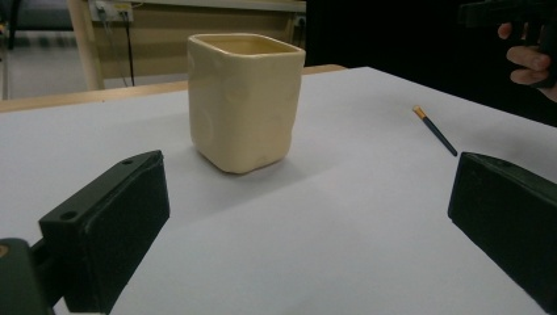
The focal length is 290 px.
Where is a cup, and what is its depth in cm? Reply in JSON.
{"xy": [243, 101], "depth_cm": 22.5}
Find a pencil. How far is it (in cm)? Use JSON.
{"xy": [435, 131], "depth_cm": 40.9}
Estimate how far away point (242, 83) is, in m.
0.22
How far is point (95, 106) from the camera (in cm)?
36.5
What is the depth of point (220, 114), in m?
0.24
